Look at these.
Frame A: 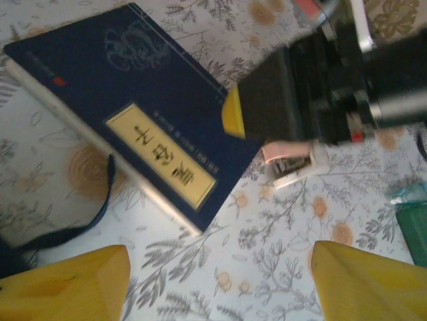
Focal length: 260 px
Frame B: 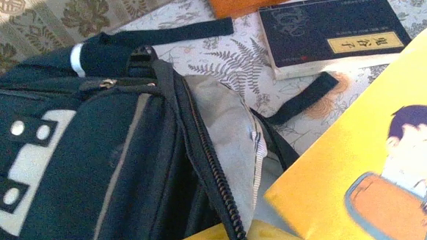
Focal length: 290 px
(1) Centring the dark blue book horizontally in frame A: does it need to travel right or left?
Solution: right
